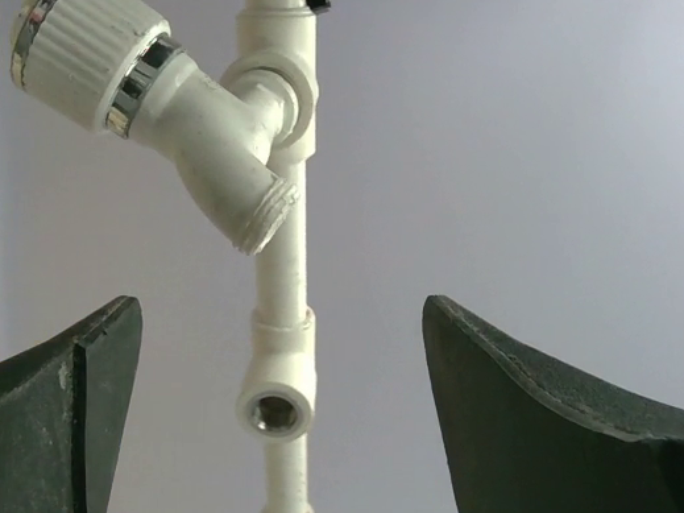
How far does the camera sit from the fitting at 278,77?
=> 204mm
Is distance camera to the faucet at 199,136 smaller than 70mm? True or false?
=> False
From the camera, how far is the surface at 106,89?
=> 136mm
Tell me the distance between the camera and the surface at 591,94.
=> 731mm
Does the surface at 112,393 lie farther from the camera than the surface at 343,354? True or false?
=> False
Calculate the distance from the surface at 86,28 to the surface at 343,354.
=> 630mm
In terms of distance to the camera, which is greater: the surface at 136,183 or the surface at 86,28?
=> The surface at 136,183
